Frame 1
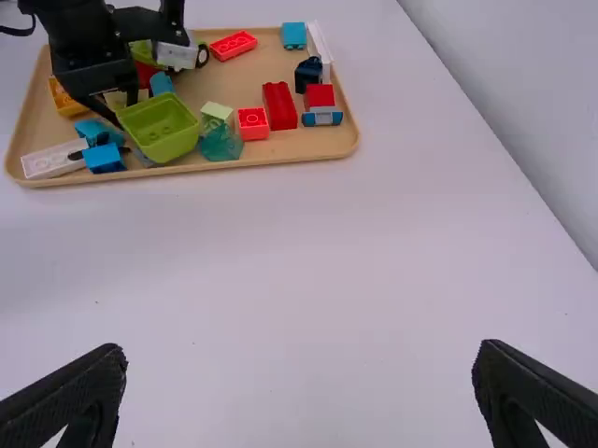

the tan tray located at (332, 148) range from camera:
42.7 cm
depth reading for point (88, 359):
8.1 cm
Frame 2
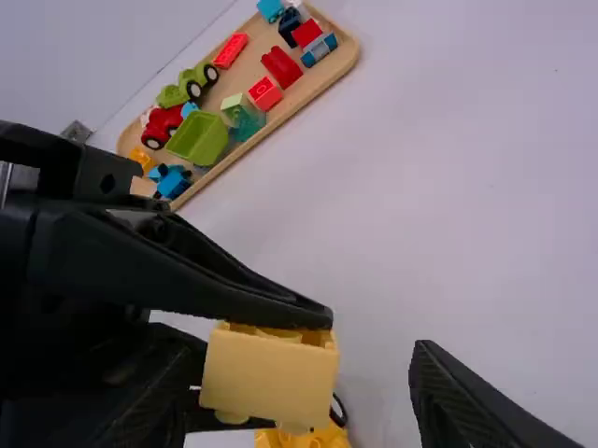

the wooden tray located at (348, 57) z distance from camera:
43.0 cm
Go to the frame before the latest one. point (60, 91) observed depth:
41.7 cm
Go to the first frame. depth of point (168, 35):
35.3 cm
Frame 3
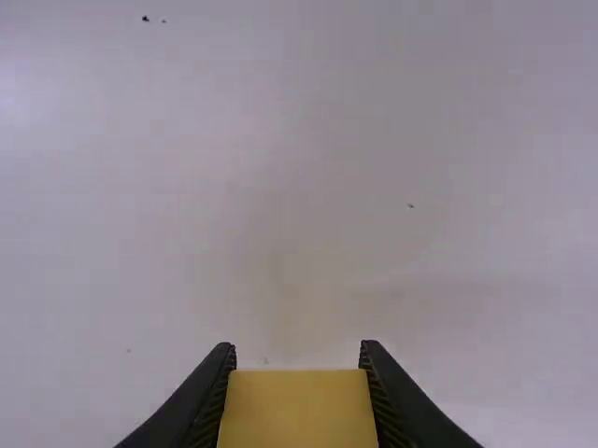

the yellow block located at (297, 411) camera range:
8.0 cm
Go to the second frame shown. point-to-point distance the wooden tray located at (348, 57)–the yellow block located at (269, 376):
42.0 cm
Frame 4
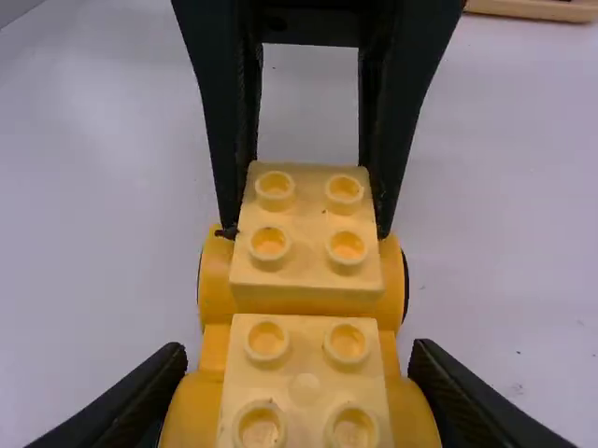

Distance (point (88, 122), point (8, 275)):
9.5 cm
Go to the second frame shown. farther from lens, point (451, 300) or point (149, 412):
point (451, 300)
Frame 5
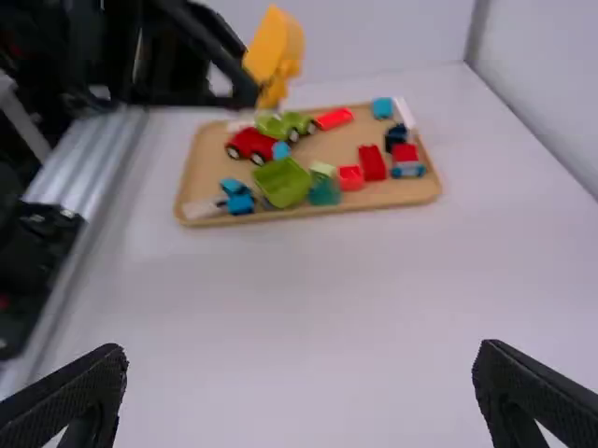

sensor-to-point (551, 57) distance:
55.6 cm
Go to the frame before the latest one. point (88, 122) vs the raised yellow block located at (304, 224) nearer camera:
the raised yellow block located at (304, 224)
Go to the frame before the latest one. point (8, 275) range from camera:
12.8 cm
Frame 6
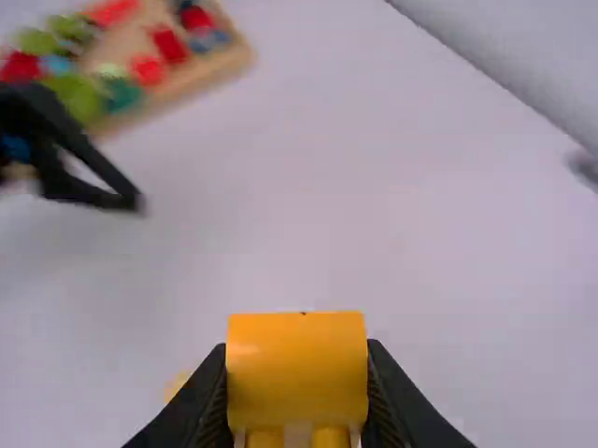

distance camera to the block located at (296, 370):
8.2 cm
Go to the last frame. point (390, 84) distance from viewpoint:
39.8 cm
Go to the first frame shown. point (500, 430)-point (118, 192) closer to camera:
point (500, 430)
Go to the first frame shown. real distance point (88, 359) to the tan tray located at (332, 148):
37.6 cm
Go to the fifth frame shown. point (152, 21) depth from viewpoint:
19.0 cm
